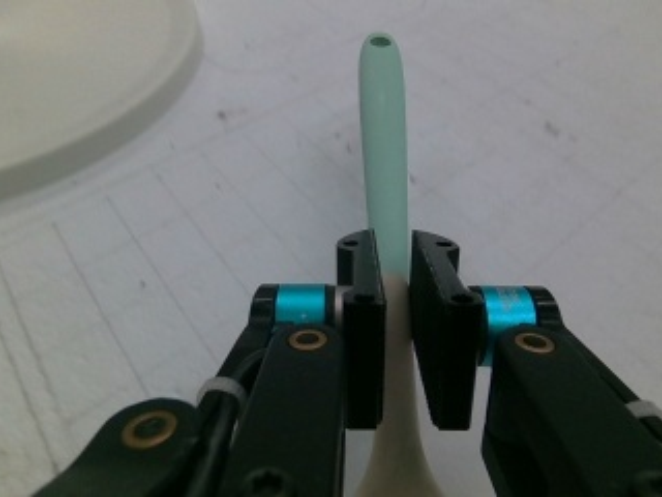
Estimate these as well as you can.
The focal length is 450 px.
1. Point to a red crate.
Not found
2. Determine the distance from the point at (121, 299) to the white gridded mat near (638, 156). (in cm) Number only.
21.0
